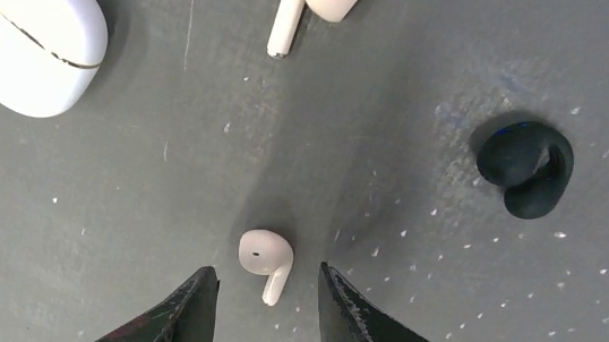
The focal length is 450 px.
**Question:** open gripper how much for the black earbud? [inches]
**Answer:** 0.8 inches

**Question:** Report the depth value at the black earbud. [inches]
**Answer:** 4.5 inches

